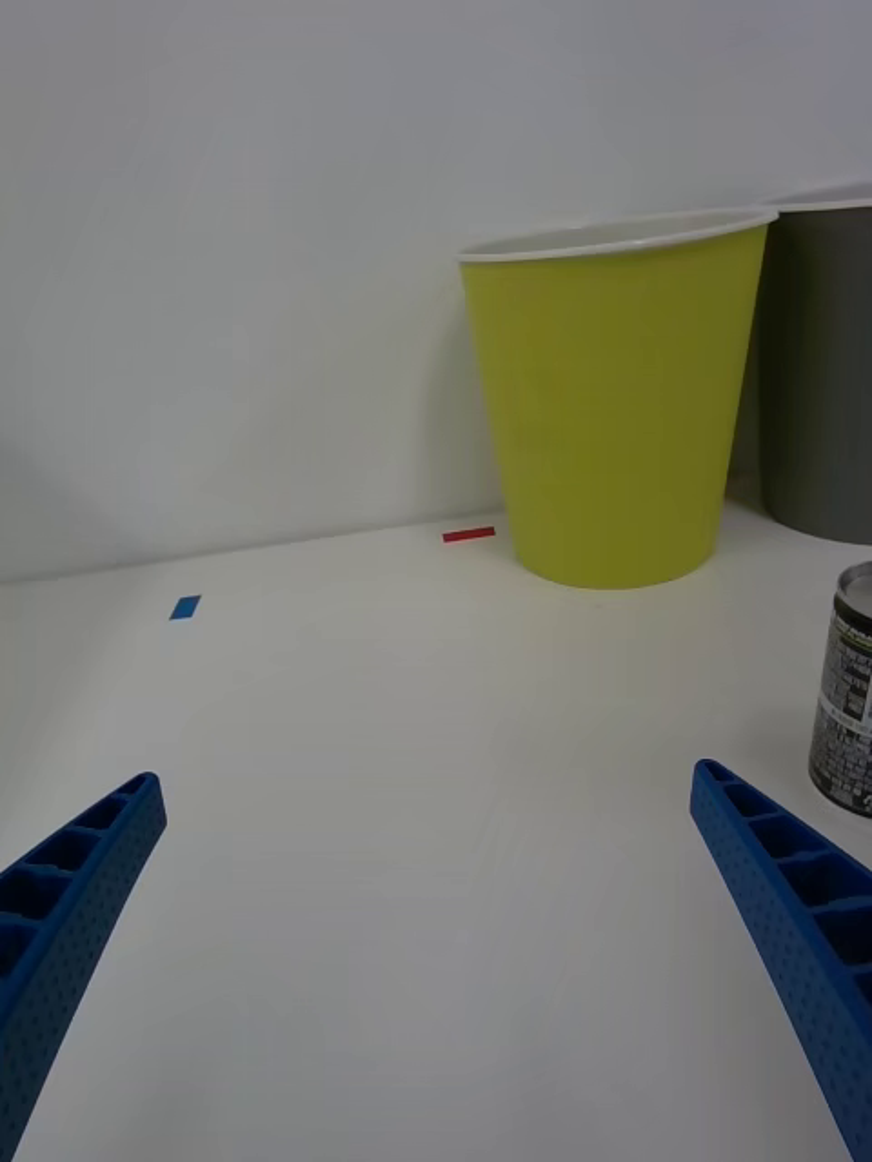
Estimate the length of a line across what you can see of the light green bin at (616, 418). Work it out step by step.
Physical size ≈ 28.2 cm
Edge pixels: (617, 221), (654, 582)
Apparent size = √((654 - 617)² + (582 - 221)²) = 363 px
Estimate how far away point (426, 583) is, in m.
0.562
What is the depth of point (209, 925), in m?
0.307
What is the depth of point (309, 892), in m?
0.316
